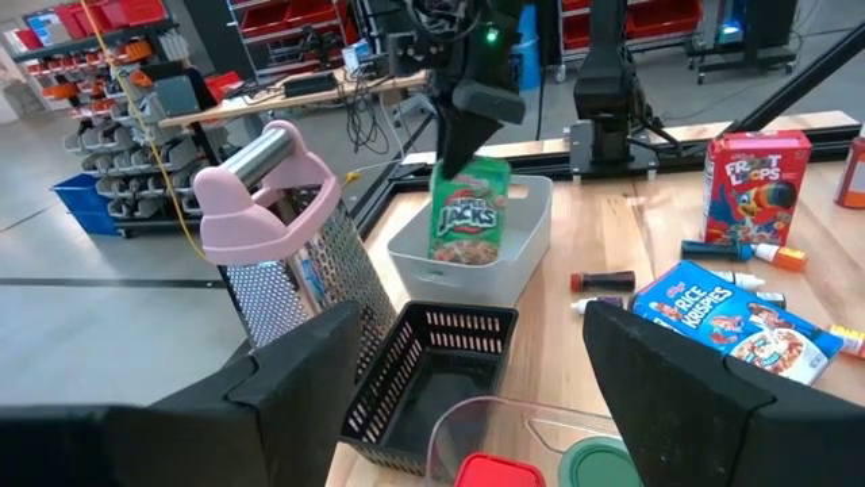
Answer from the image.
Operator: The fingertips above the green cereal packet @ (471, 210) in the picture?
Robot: No.
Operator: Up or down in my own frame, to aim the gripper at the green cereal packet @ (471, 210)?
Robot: Down.
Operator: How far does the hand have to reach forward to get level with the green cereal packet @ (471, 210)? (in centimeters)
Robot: About 33.4 centimeters.
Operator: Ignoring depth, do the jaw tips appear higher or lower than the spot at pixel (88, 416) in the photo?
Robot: Higher.
